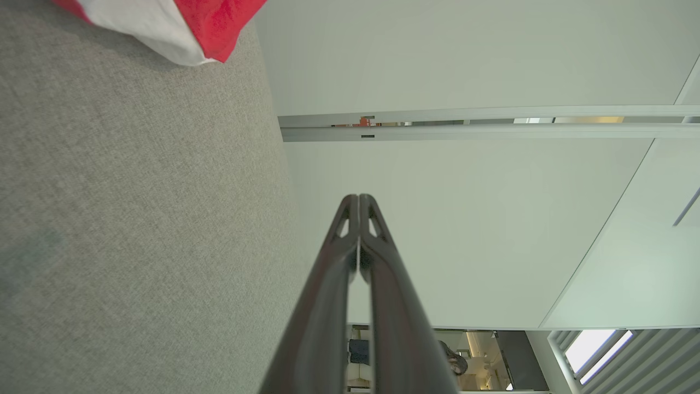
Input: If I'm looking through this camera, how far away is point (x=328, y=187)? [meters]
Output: Point (x=328, y=187) lies at roughly 0.804m from the camera.
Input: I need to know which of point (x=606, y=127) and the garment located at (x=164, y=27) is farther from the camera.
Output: Between the garment located at (x=164, y=27) and point (x=606, y=127), the one that lies farther from the camera is point (x=606, y=127).
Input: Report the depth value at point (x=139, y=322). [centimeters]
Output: In this image, the depth of point (x=139, y=322) is roughly 15.2cm.
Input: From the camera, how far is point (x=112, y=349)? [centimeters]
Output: From the lens, point (x=112, y=349) is about 13.6cm away.
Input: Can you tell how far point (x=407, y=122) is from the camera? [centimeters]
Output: The camera sees point (x=407, y=122) at a depth of 67.5cm.
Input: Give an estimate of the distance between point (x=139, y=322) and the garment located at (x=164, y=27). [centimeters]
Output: Straight-line distance, point (x=139, y=322) to the garment located at (x=164, y=27): 16.4cm.
